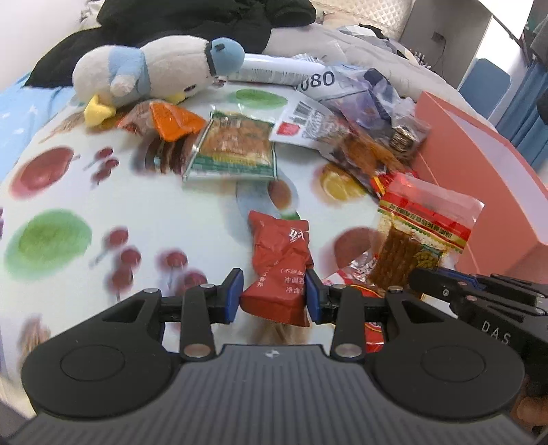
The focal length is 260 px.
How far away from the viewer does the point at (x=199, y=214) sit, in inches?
9.4 inches

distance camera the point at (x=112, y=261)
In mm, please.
181 millimetres

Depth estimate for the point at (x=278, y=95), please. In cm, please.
44.5 centimetres

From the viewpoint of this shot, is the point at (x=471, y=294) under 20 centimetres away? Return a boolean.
true

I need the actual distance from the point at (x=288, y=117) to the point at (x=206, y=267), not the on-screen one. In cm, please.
23.6 centimetres

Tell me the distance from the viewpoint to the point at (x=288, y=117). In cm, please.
33.8 centimetres

